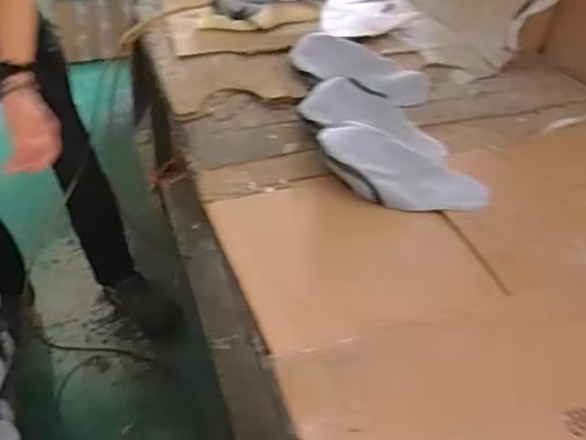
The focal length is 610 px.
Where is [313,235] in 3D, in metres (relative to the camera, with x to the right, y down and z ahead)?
(0.033, 0.025, 0.969)

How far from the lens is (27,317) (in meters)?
1.655

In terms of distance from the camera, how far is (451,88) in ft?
4.444

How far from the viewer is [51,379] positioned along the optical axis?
5.238ft

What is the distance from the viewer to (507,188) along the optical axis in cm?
108.6

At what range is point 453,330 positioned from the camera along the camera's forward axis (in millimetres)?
812

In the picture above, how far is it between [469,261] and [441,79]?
59.2 cm

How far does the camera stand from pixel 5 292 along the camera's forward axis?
159.9 centimetres

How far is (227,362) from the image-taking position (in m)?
1.433

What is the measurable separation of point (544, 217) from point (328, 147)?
384 mm

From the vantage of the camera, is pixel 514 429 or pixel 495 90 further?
pixel 495 90

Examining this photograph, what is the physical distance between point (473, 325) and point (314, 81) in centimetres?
64.0

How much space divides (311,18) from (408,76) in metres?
0.391

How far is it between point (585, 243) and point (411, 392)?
432 mm

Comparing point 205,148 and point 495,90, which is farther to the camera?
point 495,90

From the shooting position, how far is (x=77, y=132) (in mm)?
1506

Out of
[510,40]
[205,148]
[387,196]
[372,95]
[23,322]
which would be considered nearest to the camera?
[387,196]

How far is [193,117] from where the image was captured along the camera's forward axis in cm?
121.5

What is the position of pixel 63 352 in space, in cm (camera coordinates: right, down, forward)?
(-62.4, 36.0, 164.5)

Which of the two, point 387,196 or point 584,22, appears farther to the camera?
point 584,22

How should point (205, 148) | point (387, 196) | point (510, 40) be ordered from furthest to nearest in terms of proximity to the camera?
point (510, 40) → point (205, 148) → point (387, 196)

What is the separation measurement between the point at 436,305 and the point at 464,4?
999mm

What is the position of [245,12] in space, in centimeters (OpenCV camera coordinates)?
(-11.1, -48.7, 142.0)
